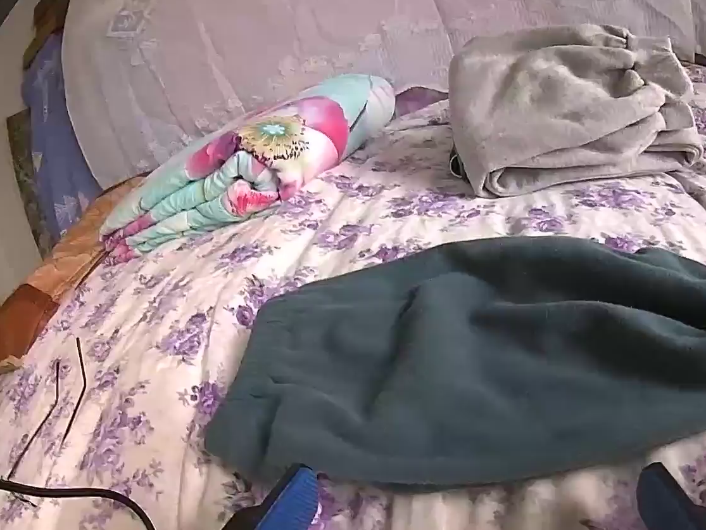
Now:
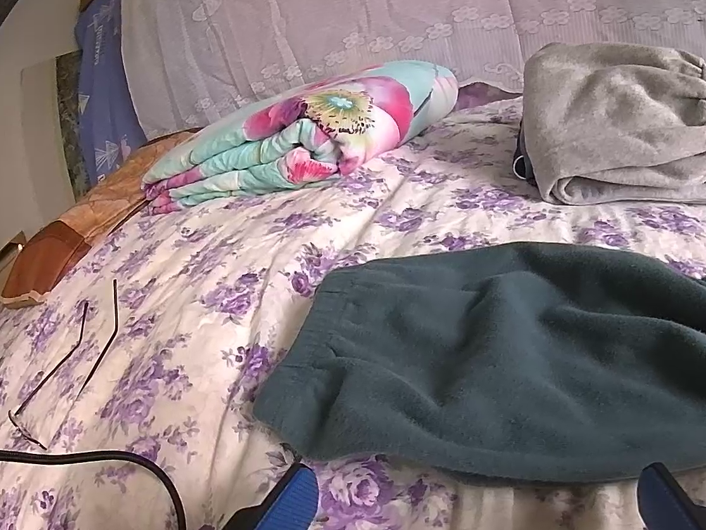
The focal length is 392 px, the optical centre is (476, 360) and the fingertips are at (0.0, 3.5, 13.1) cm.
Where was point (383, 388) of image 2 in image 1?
[313, 410]
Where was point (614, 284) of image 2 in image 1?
[542, 272]
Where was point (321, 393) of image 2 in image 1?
[262, 421]
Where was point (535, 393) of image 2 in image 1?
[461, 395]
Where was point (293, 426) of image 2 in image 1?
[238, 457]
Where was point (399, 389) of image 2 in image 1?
[328, 409]
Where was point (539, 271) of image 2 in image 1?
[468, 270]
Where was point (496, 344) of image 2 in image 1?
[417, 352]
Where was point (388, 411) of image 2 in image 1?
[318, 432]
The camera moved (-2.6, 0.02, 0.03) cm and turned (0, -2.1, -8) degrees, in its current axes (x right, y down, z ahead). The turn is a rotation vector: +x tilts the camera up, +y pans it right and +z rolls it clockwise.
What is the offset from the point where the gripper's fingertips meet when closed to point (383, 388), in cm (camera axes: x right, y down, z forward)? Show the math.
Same point in image 1: (313, 410)
Lens distortion: too large to triangulate
Estimated depth ≈ 14.7 cm
Right of the camera = (x - centre x) × depth / focal length = (383 - 476) × 14.7 / 392 = -3.5 cm
Down from the camera = (y - centre y) × depth / focal length = (388 - 360) × 14.7 / 392 = 1.0 cm
Offset = (right, down, depth) - fingertips = (-3.5, 1.0, 14.7) - (0.0, 3.5, 13.1) = (-3.5, -2.5, 1.6) cm
Between the fingers? no
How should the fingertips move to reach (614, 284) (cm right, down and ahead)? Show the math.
Same point in image 1: (542, 272)
Lens distortion: too large to triangulate
Estimated depth ≈ 19.6 cm
Right of the camera ≈ 7.3 cm
Down from the camera ≈ -4.0 cm
Offset = (right, down, depth) - fingertips = (7.3, -4.0, 19.6) - (0.0, 3.5, 13.1) = (7.3, -7.5, 6.5) cm
Between the fingers? no
